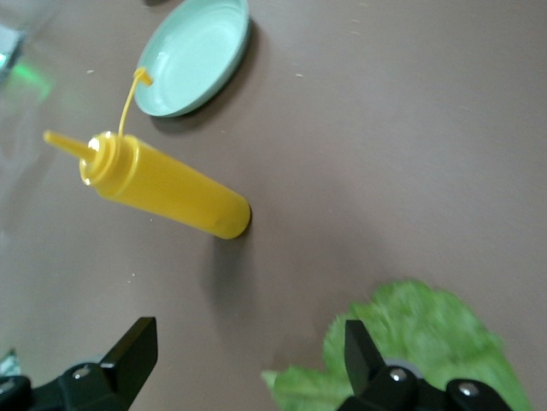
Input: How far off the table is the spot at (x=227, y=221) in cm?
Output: It's 3.0 cm up.
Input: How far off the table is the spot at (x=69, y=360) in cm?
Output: Its height is 0.0 cm.
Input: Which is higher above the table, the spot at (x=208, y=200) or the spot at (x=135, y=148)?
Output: The spot at (x=135, y=148) is higher.
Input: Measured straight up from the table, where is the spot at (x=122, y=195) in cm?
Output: It's 13.0 cm up.
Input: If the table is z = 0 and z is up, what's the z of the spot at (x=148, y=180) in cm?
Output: Its height is 12.1 cm.
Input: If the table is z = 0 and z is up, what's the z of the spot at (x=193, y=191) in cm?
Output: It's 8.0 cm up.
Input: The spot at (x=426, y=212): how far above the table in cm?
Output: Its height is 0.0 cm.
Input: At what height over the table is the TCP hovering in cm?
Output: The tips are 11.1 cm up.
